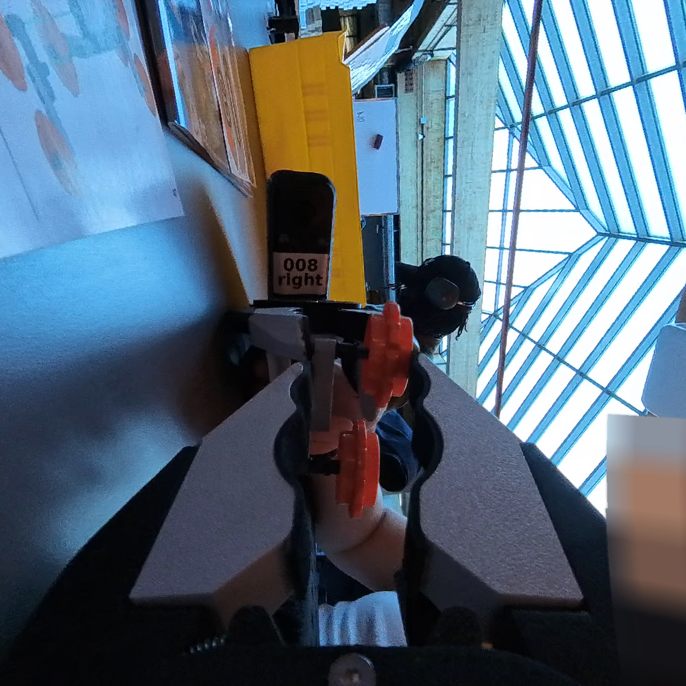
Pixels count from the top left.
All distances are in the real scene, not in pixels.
d(the point at x=276, y=456, the point at x=27, y=116) ... 3.3 inches
measured depth of the point at x=106, y=594 ... 2.4 inches
z offset the point at x=423, y=293 from the point at x=73, y=287 ... 16.9 inches
